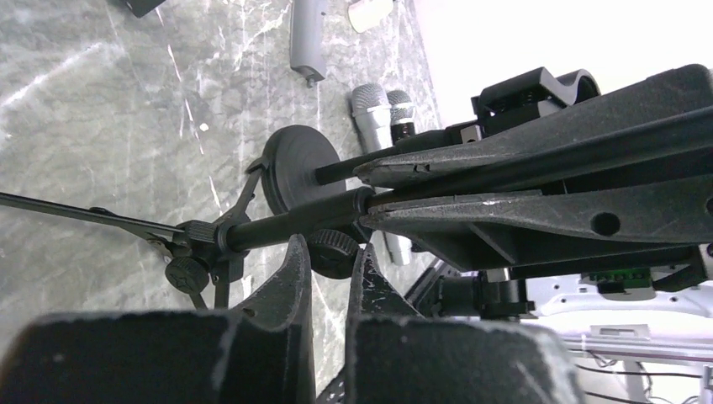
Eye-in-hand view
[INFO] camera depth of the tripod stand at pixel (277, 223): 16.6cm
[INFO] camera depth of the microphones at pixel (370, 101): 43.5cm
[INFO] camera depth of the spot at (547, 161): 11.2cm
